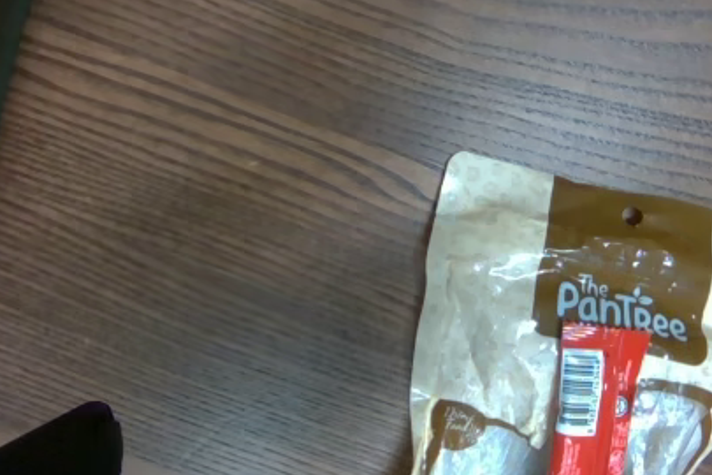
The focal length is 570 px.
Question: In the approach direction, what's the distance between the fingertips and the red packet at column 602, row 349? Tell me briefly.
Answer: About 102 mm along the axis.

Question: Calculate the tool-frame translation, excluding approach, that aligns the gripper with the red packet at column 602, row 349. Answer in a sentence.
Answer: Move the gripper 71 mm to the right and 60 mm down.

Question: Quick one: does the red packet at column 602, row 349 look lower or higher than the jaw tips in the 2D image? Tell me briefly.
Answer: The red packet at column 602, row 349 is higher in the 2D image.

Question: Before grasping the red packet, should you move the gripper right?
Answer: yes

